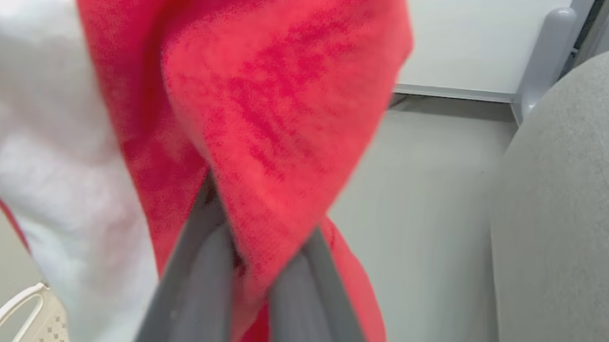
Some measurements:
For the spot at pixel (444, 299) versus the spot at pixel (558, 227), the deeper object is the spot at pixel (444, 299).
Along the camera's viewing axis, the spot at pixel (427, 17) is 661 millimeters out.
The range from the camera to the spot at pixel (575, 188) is 346 millimeters.
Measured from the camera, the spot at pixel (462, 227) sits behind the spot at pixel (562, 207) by 307 millimeters.
